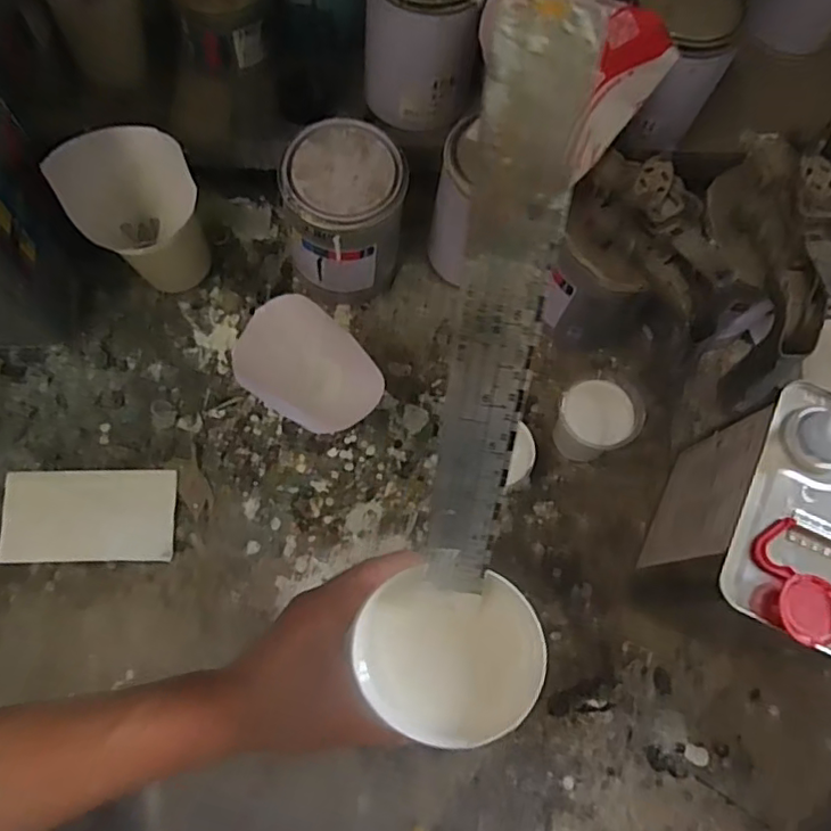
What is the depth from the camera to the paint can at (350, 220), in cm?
59.4
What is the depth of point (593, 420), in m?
0.552
